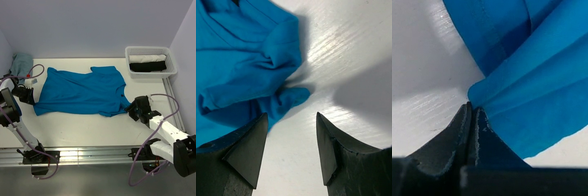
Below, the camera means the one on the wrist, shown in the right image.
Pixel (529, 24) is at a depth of 16.4 centimeters.
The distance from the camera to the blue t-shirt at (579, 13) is 14.9 centimeters.
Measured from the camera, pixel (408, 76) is 15.7 centimeters away.
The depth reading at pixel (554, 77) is 16.6 centimeters.
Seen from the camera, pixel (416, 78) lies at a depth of 16.0 centimeters.
